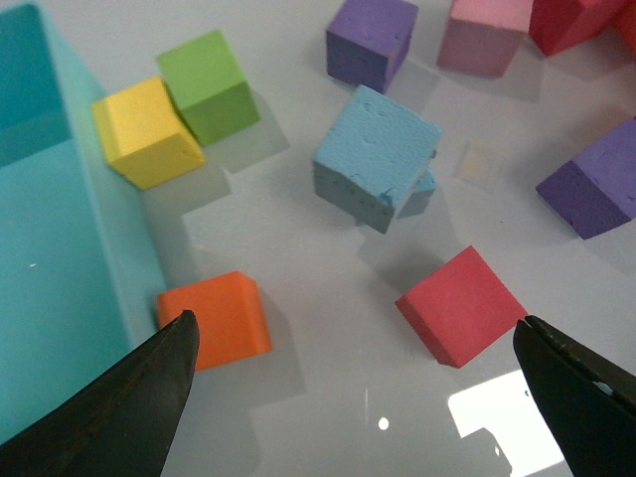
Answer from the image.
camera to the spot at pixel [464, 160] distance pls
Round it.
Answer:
The spot at pixel [464, 160] sits about 36 cm away.
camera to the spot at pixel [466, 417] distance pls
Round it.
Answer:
The spot at pixel [466, 417] sits about 30 cm away.
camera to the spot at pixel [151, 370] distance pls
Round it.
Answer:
The spot at pixel [151, 370] sits about 8 cm away.
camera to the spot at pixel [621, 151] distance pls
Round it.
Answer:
The spot at pixel [621, 151] sits about 29 cm away.
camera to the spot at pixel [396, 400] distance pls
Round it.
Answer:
The spot at pixel [396, 400] sits about 31 cm away.
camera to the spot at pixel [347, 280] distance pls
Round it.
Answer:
The spot at pixel [347, 280] sits about 34 cm away.
